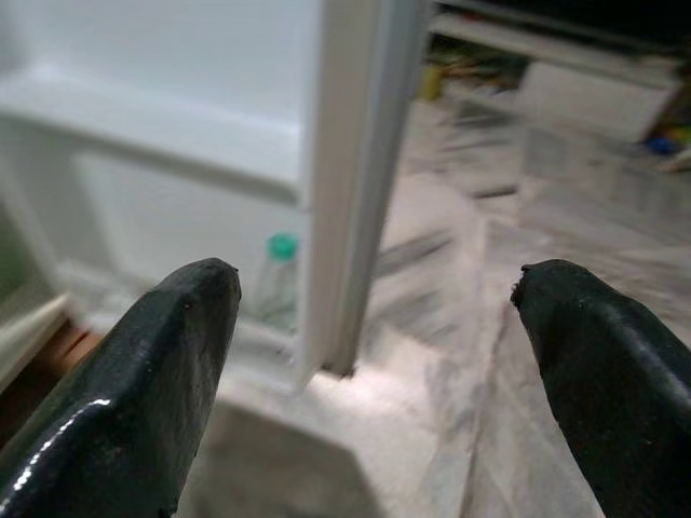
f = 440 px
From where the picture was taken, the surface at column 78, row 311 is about 63.1 centimeters away.
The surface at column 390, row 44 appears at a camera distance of 30.7 centimeters.
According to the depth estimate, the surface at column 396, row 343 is 100.6 centimeters from the camera.
